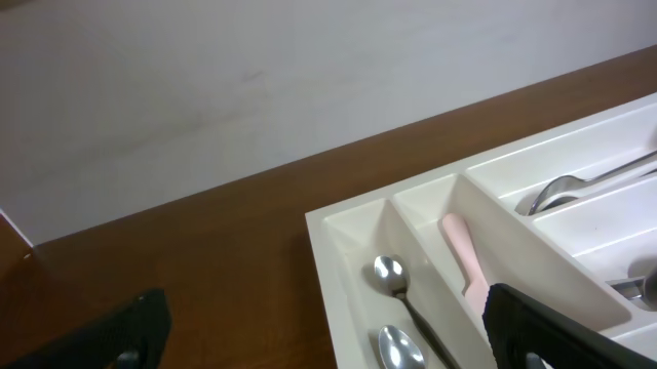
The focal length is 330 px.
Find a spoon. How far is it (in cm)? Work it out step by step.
Position in the image: (400, 352)
Edges: (379, 346), (417, 346)
Size in the image = 417 - 379 = 38 px
True size ≈ 2.7 cm
Depth = focal length × true size / size in the image = 330 × 2.7 / 38 = 23.4 cm
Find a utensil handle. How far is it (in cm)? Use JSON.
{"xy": [421, 322], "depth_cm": 27.2}
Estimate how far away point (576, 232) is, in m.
0.278
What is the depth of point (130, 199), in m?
0.611
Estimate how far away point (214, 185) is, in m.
0.624
